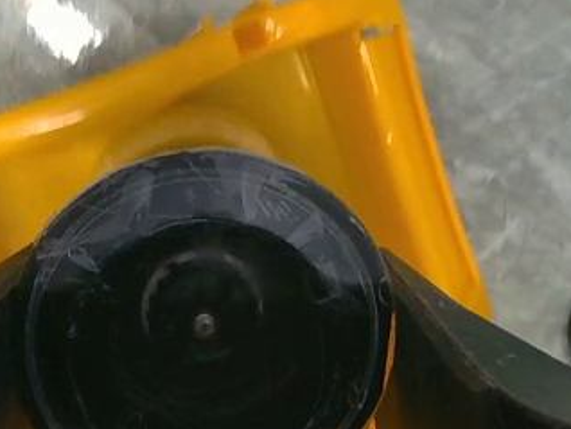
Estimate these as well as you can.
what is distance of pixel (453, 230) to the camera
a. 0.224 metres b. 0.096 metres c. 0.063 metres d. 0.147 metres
a
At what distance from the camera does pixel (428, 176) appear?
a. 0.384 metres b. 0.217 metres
b
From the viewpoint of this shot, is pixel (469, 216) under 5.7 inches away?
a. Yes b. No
b
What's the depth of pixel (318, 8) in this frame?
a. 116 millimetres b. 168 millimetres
b
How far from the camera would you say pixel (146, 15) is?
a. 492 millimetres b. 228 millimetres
b
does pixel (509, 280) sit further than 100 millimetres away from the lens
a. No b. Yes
b
